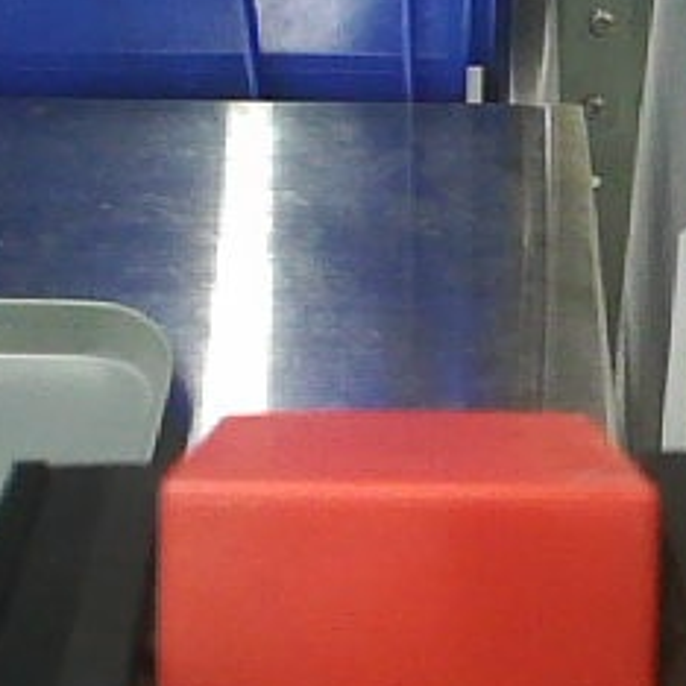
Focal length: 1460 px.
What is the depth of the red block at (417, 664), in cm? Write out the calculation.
Actual size ≈ 3.2 cm
Opposite edges: (159, 664), (655, 664)
Size in the image = 655 - 159 = 496 px
Depth = focal length · actual size / size in the image = 1460 · 3.2 / 496 = 9.4 cm
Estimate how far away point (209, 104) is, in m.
0.583
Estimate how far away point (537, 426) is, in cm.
11.0
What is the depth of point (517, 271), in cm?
50.3
